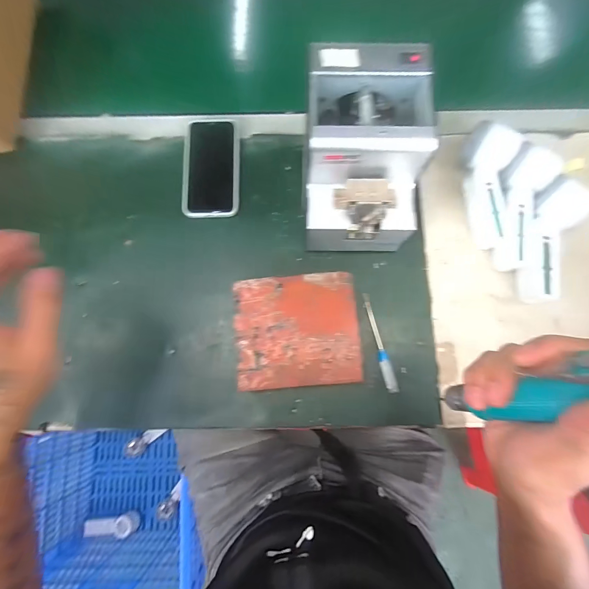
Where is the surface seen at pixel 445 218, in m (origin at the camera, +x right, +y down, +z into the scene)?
(0.211, -0.105, 0.442)

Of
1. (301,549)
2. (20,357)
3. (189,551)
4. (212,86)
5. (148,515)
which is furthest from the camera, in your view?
(148,515)

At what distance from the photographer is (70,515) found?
0.937 meters

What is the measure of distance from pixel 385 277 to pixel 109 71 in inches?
26.49

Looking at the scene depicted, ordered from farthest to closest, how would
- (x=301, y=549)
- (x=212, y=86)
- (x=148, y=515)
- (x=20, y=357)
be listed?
(x=148, y=515)
(x=212, y=86)
(x=301, y=549)
(x=20, y=357)

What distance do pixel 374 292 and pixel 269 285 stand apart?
14.0cm

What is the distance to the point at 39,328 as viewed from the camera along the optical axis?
0.260 meters

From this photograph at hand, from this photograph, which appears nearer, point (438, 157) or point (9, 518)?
point (9, 518)

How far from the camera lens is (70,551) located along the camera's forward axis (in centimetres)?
91.5

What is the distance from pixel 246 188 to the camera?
0.447m

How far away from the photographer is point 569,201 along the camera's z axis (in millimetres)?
394

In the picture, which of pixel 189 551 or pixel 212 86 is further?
pixel 212 86

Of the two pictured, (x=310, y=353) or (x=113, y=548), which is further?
(x=113, y=548)

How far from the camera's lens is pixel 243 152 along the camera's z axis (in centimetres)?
45.5

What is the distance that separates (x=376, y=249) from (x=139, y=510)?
1140mm

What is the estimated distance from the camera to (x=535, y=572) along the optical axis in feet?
0.864

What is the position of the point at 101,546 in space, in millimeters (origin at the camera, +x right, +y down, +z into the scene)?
(-563, 736, 927)

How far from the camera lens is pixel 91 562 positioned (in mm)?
856

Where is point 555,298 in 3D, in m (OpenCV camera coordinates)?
(0.314, 0.005, 0.381)

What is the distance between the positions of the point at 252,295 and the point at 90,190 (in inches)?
11.16

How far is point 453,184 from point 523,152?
8.6 cm

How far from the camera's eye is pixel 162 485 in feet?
3.412

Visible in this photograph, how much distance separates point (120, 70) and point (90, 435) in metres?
1.057
